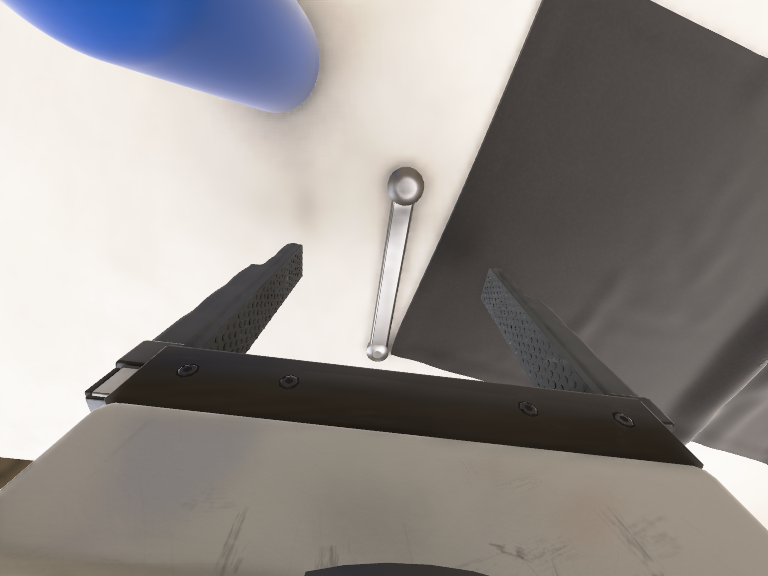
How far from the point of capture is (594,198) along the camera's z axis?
22.7 centimetres

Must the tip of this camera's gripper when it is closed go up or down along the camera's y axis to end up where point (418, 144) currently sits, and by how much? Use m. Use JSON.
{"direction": "up", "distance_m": 0.094}

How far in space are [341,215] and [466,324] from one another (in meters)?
0.150

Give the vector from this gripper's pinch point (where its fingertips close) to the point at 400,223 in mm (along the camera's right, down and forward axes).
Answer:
(6, -40, 26)

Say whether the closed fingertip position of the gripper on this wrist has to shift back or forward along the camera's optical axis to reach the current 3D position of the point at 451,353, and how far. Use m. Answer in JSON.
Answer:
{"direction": "forward", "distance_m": 0.083}

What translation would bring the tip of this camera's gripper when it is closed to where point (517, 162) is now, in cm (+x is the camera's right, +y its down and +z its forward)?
(9.1, -8.1, 0.9)

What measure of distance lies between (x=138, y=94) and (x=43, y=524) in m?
0.269

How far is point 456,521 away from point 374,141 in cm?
22.4

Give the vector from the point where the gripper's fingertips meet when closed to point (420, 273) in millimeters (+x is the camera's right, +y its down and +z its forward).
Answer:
(25, -2, 52)

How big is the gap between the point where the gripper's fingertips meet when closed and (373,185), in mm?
74

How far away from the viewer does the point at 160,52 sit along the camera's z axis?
87 mm

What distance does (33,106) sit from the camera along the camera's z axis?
0.698ft

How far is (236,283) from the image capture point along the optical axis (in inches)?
5.38

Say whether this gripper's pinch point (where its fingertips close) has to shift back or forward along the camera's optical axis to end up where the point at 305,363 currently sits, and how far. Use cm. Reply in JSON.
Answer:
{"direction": "back", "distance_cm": 13.1}

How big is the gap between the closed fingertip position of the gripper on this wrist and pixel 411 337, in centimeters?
9.8

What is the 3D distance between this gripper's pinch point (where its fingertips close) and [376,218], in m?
0.058

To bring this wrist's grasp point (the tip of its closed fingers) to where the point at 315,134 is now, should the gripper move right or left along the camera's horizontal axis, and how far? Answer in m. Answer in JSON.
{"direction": "left", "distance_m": 0.057}

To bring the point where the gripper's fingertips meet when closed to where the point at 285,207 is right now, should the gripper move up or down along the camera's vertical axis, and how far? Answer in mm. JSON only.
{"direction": "up", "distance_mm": 54}

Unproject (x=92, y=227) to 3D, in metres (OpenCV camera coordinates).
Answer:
(-0.247, -0.051, 0.250)

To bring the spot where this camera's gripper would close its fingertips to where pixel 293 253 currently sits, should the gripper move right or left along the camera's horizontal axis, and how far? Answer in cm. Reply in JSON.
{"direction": "left", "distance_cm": 6.3}
